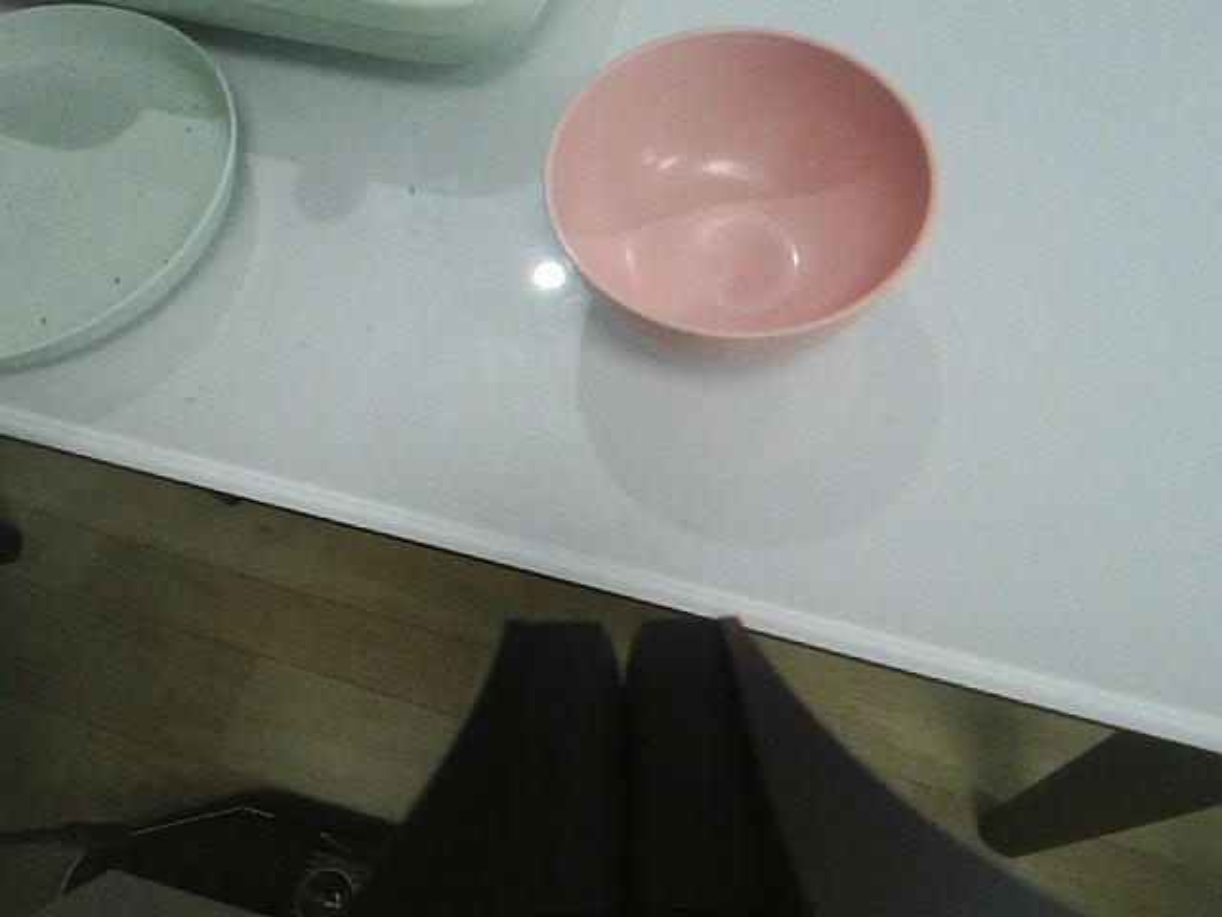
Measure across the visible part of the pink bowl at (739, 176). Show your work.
Physical size ≈ 13.2 cm
Opposite edges: (545, 183), (932, 183)
Size in pixels = 932 - 545 = 387 px
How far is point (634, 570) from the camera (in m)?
0.329
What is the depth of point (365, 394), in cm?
36.1
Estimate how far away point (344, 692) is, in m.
1.086
